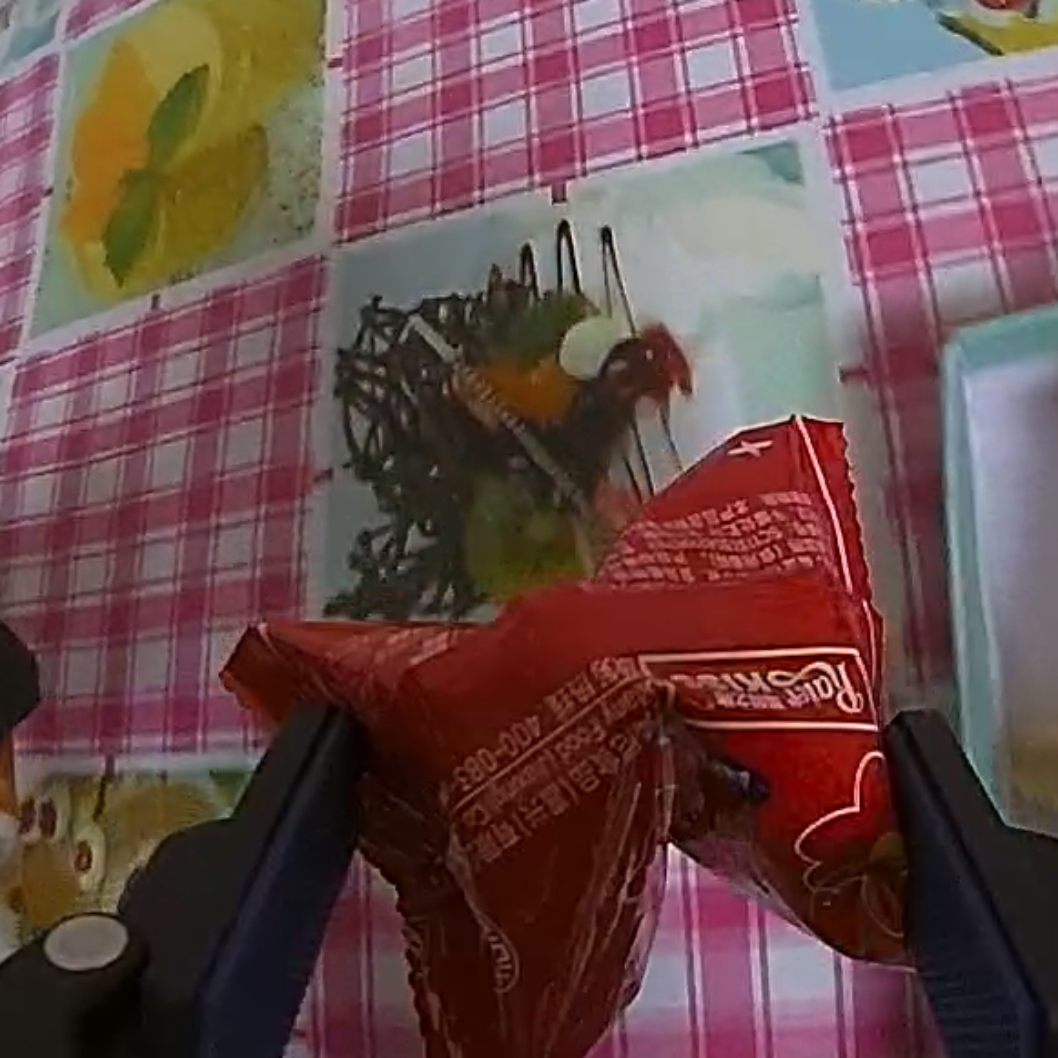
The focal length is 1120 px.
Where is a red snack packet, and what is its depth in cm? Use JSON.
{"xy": [689, 698], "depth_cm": 9.6}
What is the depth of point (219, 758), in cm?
23.3
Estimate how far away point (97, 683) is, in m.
0.257
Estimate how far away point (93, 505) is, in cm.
28.0
